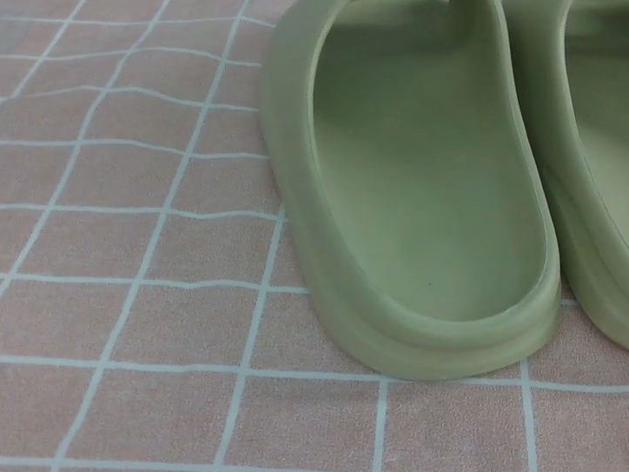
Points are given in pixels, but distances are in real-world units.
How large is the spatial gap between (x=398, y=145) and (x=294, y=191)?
2.51 inches

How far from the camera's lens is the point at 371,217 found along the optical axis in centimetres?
29.5

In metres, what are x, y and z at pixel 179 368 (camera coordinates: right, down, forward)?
(-0.046, 0.045, 0.271)

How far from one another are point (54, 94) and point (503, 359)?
0.265 m

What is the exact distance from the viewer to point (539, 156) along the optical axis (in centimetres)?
29.8

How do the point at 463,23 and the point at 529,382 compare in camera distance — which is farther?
the point at 463,23

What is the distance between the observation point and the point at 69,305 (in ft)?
0.973

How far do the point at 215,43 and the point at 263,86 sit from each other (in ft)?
0.326

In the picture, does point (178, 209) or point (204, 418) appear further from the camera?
point (178, 209)

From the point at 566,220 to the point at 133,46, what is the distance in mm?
262

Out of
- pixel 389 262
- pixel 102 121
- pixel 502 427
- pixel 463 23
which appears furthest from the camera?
pixel 102 121

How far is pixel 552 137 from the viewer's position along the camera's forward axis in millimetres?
293

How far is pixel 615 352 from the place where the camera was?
0.262 metres

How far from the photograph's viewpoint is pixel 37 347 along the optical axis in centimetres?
28.2

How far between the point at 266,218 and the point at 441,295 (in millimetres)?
94

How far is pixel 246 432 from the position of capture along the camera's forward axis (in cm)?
25.0

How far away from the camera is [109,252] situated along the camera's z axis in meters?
0.316

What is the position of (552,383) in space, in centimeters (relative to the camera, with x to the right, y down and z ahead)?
(7.9, 4.9, 25.5)

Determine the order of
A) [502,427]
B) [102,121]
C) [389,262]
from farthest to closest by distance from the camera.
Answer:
[102,121] > [389,262] > [502,427]

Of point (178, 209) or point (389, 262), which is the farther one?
point (178, 209)

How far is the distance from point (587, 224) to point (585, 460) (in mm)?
81

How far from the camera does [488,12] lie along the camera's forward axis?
1.022ft

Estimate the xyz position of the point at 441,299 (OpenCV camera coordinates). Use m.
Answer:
(0.043, 0.021, 0.260)
